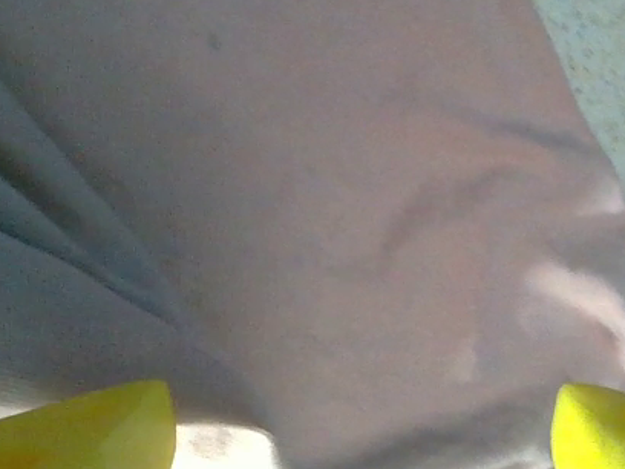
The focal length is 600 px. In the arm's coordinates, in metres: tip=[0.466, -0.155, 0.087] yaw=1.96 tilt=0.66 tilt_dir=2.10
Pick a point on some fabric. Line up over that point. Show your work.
Fabric: pixel (225, 126)
Going straight down, the gripper lands at: (186, 246)
Gap right in the picture ≈ 0.013 m
Gap up in the picture ≈ 0.028 m
Picture right, in the arm's axes = (cos(yaw), sin(yaw)) = (cos(1.96), sin(1.96)) = (-0.379, 0.925)
Picture up, in the arm's axes = (-sin(yaw), cos(yaw)) = (-0.925, -0.379)
Move = gap right * picture right + gap up * picture up = 0.013 * (-0.379, 0.925) + 0.028 * (-0.925, -0.379) = (-0.031, 0.001) m
Goal = tip + move = (0.466, -0.155) + (-0.031, 0.001) = (0.435, -0.154) m
Length of the move = sqrt((-0.031)^2 + 0.001^2) = 0.031 m
Lined up before the move (within 0.02 m)? 0.031 >= 0.02, so no
